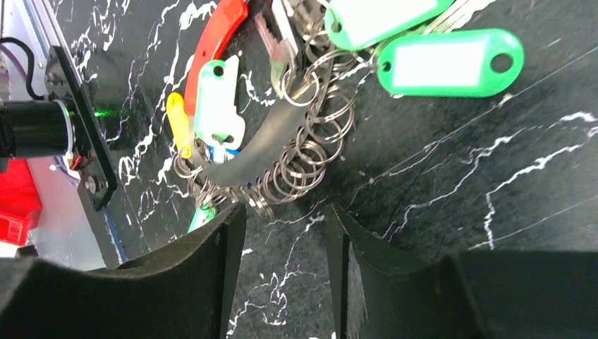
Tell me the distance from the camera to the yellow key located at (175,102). 9 inches
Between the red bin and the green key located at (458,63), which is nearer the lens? The green key
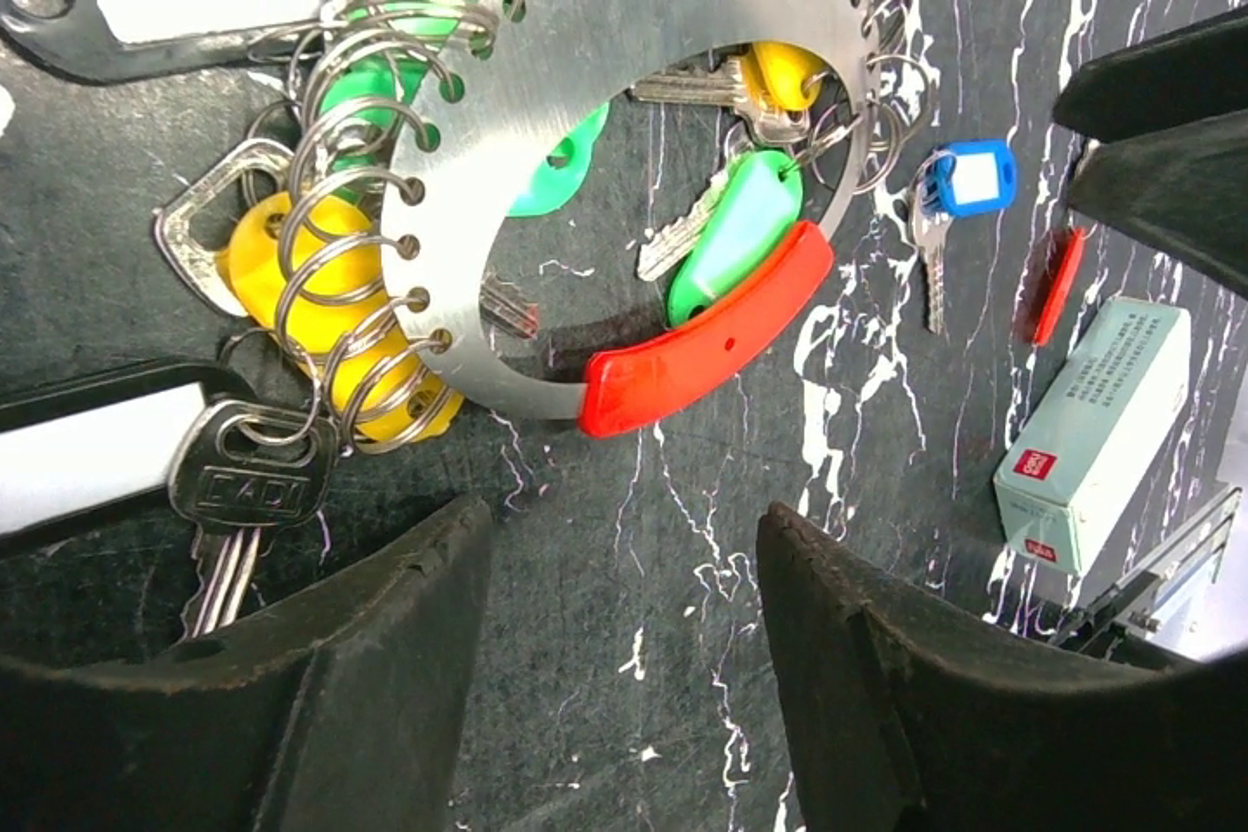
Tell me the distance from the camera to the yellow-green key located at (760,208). 7 inches
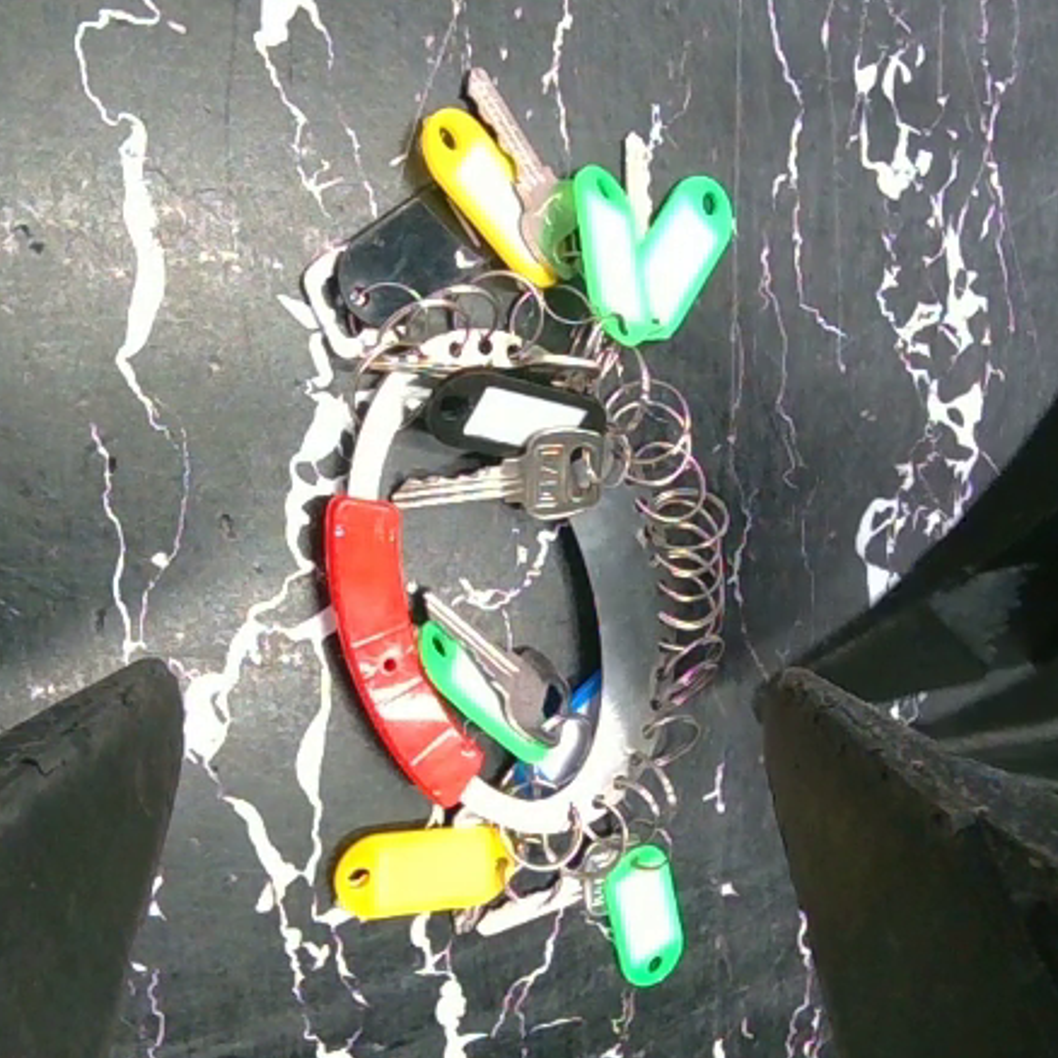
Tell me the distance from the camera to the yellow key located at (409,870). 10 inches
